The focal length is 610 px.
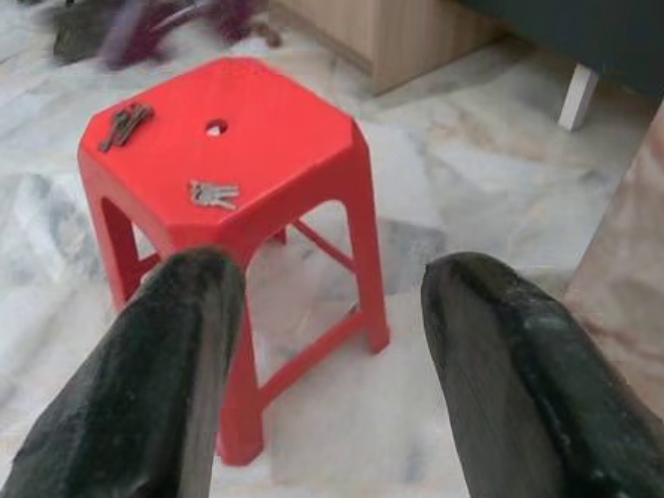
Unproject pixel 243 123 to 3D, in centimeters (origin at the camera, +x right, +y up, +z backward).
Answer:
(-10.4, 14.8, -70.5)

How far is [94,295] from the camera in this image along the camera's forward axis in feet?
3.568

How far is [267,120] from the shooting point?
706 mm

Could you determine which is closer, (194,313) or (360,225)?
(194,313)

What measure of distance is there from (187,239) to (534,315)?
0.563 meters

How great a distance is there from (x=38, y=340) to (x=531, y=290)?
3.603 feet

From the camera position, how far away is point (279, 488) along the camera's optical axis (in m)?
0.861

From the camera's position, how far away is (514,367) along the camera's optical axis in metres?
0.069

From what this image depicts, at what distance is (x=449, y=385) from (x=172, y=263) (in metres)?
0.046

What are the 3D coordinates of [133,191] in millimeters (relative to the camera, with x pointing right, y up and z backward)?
(-212, 61, -639)

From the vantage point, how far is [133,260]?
827 mm

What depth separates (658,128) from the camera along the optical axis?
0.457 metres

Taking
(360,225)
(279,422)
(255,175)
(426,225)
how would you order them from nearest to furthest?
(255,175) → (360,225) → (279,422) → (426,225)

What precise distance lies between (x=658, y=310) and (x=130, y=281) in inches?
25.36

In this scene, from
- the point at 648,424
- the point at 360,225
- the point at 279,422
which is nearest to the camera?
the point at 648,424

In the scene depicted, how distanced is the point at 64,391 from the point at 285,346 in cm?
93.9

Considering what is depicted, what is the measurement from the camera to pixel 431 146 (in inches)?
51.16

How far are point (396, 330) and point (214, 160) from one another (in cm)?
47.8

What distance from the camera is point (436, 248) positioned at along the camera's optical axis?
1.116 metres

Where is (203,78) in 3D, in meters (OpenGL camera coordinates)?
(-0.166, 0.220, -0.771)

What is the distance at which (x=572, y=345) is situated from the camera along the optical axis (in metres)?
0.069

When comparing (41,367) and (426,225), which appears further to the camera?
(426,225)

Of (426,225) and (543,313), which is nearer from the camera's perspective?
(543,313)
